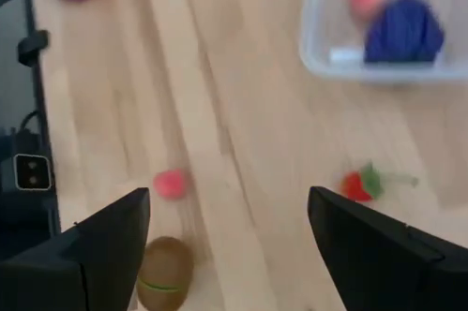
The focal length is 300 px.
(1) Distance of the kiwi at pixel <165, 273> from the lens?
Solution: roughly 25.8 cm
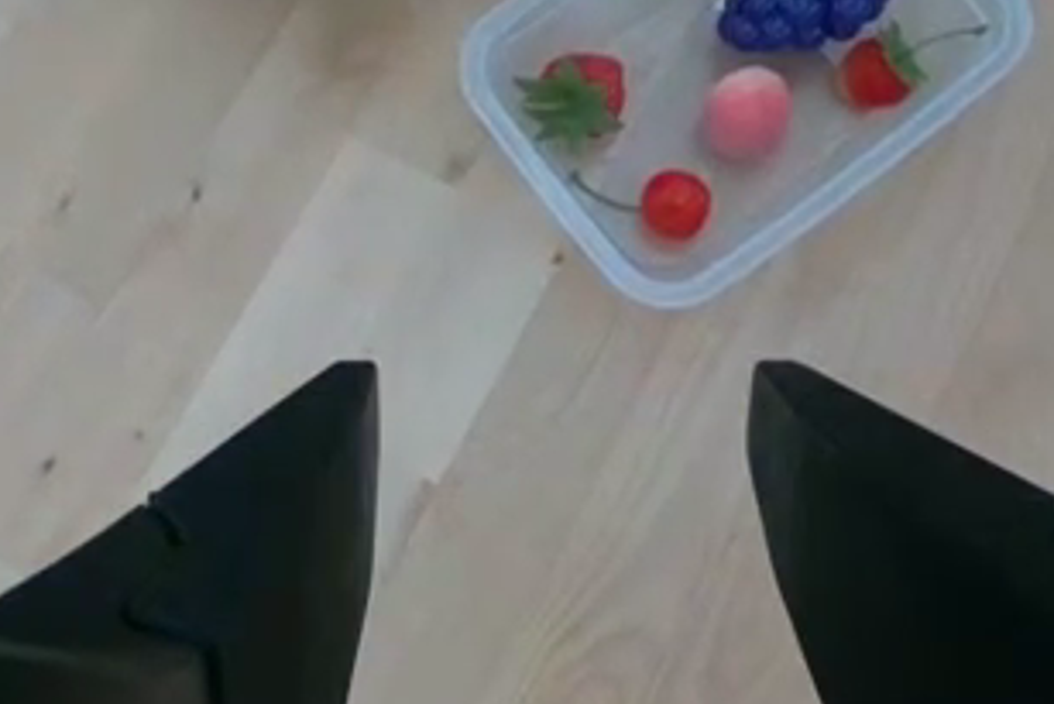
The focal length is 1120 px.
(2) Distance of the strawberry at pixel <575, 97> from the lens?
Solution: roughly 39.3 cm
